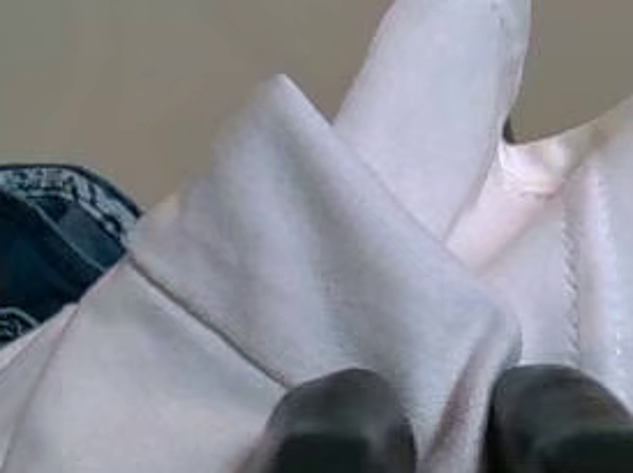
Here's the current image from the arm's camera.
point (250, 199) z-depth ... 119 millimetres
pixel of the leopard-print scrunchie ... leopard-print scrunchie not visible
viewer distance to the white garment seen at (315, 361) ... 108 millimetres
